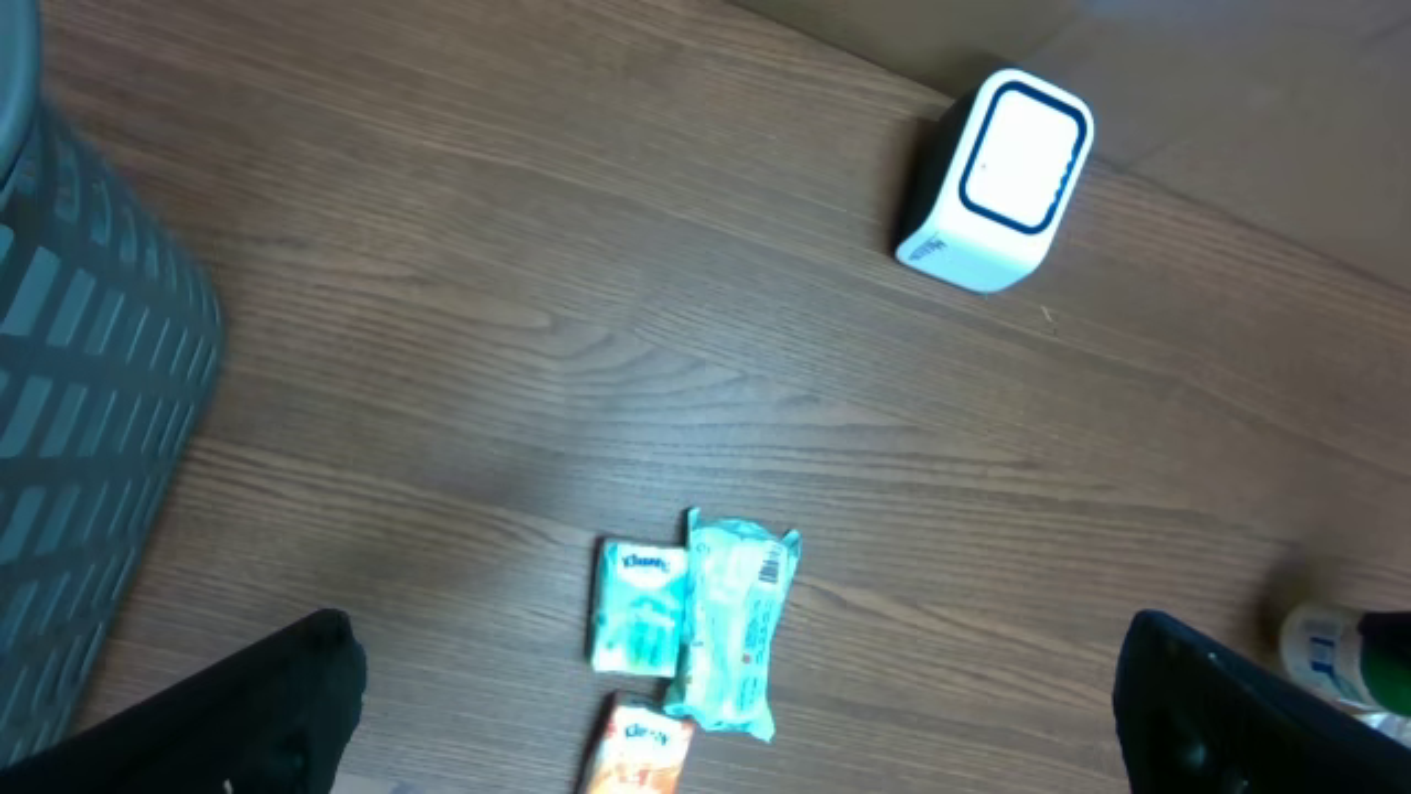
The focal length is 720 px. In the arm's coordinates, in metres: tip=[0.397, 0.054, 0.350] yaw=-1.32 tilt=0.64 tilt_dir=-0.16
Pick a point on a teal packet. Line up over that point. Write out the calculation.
Teal packet: at (741, 559)
Spot straight below the gripper: (540, 520)
Error right in the image ~ 0.121 m
Error up in the image ~ -0.023 m
Image right, in the arm's axes = (cos(yaw), sin(yaw)) = (cos(-1.32), sin(-1.32)) = (0.248, -0.969)
Image up, in the arm's axes = (-sin(yaw), cos(yaw)) = (0.969, 0.248)
Move = error right * image right + error up * image up = 0.121 * (0.248, -0.969) + (-0.023) * (0.969, 0.248) = (0.008, -0.123) m
Target = tip + move = (0.397, 0.054) + (0.008, -0.123) = (0.405, -0.069) m
Distance to move = sqrt(0.008**2 + (-0.123)**2) = 0.123 m
Lined up before moving (within 0.02 m)? 0.123 >= 0.02, so no
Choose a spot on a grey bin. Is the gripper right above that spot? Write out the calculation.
Grey bin: at (111, 312)
Spot straight below the gripper: (540, 520)
Error right in the image ~ -0.166 m
Error up in the image ~ 0.082 m
Image right, in the arm's axes = (cos(yaw), sin(yaw)) = (cos(-1.32), sin(-1.32)) = (0.248, -0.969)
Image up, in the arm's axes = (-sin(yaw), cos(yaw)) = (0.969, 0.248)
Move = error right * image right + error up * image up = -0.166 * (0.248, -0.969) + 0.082 * (0.969, 0.248) = (0.038, 0.181) m
Target = tip + move = (0.397, 0.054) + (0.038, 0.181) = (0.435, 0.235) m
Distance to move = sqrt(0.038**2 + 0.181**2) = 0.185 m
Lined up (within 0.02 m)? 0.185 >= 0.02, so no
